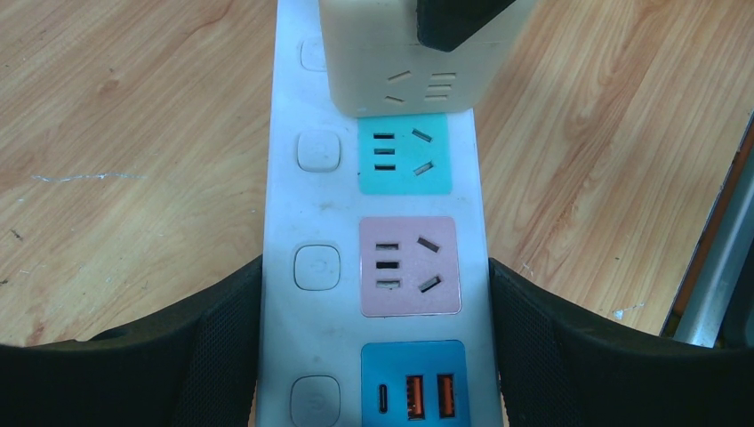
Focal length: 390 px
Suppose the photo is turned upside down. Does the beige plug end up nearer the bottom than the socket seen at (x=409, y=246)?

yes

Calling sorted(objects, key=lambda o: o.y) on pixel coordinates with y pointing down, which is last, the socket or the beige plug?

the socket

